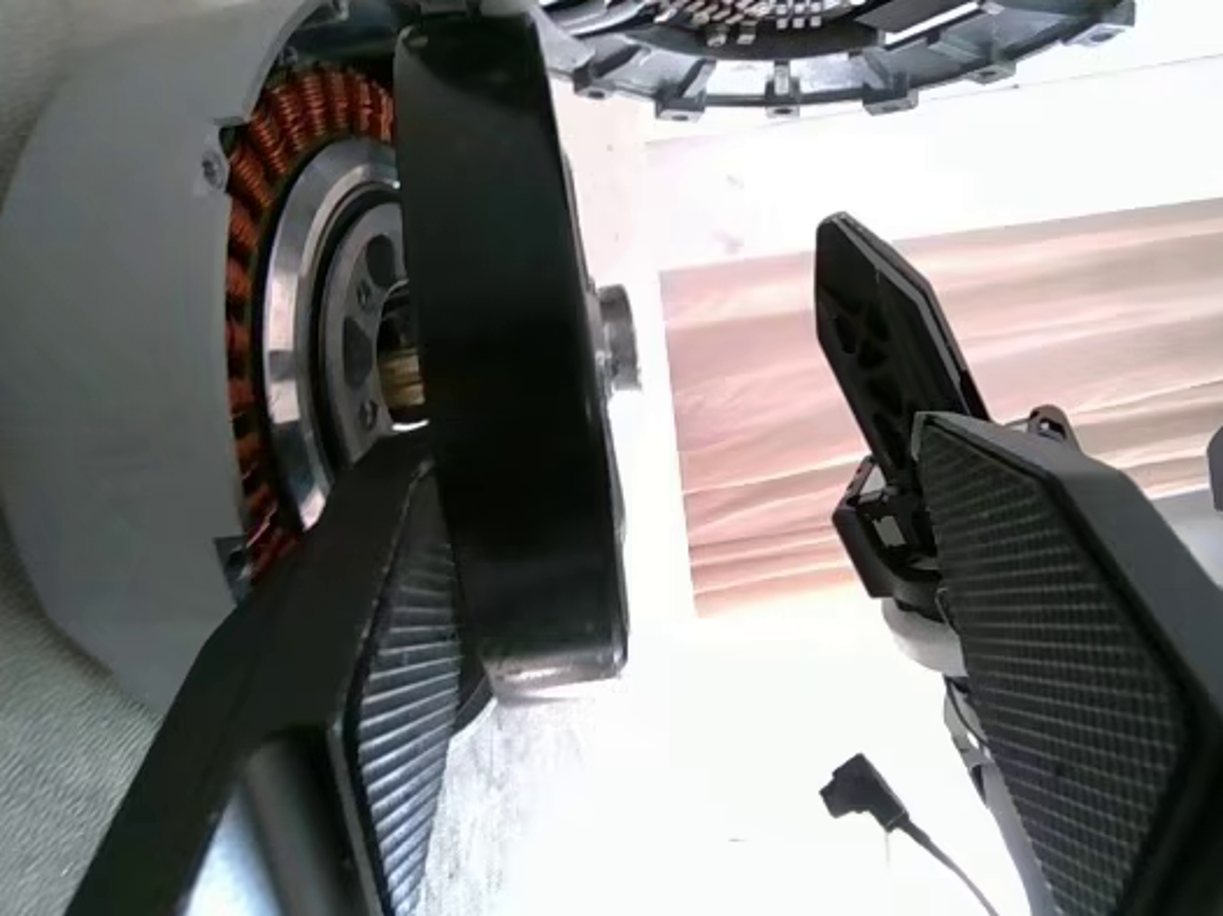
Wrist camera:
What's your best estimate of how long the rotor is?
[1] 0.065 m
[2] 0.031 m
=> 1
The rotor — how wide is it in reality? Measure in metres.
=> 0.015 m
What's the as-the-crow-flies distance from the rotor to the housing?
[1] 0.035 m
[2] 0.082 m
[3] 0.053 m
=> 1
